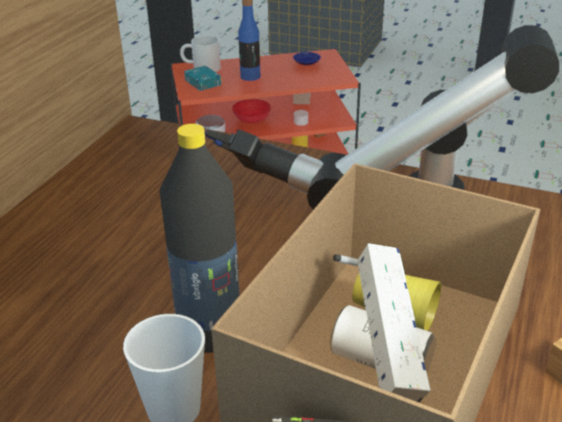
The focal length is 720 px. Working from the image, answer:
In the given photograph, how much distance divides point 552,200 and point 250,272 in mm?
551

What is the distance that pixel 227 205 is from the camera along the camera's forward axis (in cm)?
85.3

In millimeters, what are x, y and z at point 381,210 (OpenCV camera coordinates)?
(146, -1, 1045)

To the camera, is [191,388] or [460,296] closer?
[191,388]

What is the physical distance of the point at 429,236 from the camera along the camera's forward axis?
102.7cm

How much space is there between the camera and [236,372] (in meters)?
0.772

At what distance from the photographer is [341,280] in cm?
107.4

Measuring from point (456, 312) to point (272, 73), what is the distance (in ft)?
4.152

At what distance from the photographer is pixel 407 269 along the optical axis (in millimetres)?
1077

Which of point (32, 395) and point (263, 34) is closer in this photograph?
point (32, 395)

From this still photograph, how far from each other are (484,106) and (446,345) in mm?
377

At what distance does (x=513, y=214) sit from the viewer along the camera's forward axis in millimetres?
945

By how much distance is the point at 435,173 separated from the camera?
1194 mm

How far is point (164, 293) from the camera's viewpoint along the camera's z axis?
41.76 inches

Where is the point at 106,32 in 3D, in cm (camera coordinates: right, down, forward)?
(-34.1, -34.8, 140.9)

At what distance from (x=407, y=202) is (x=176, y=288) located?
1.131 ft

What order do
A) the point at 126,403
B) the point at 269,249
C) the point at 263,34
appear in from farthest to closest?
the point at 263,34, the point at 269,249, the point at 126,403
